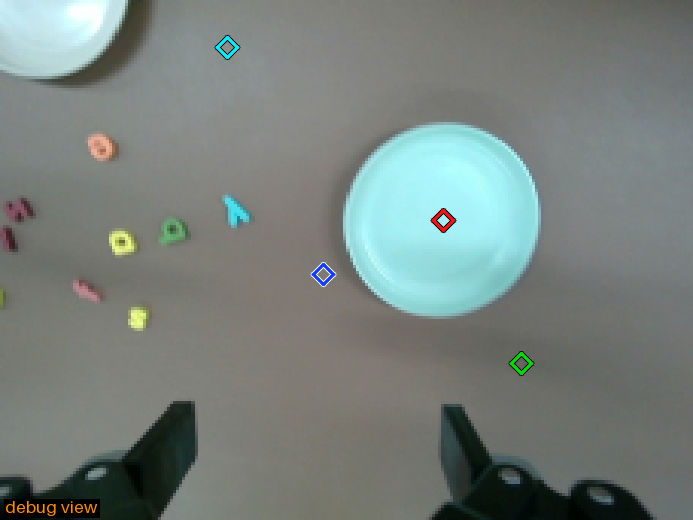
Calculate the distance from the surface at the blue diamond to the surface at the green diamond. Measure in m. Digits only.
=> 0.255
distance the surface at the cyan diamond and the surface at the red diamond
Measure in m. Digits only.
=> 0.283
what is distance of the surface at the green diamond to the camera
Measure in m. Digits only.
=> 0.490
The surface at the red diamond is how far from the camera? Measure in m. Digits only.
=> 0.447
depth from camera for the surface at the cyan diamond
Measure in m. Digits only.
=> 0.419
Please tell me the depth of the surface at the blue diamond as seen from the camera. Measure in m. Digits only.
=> 0.474
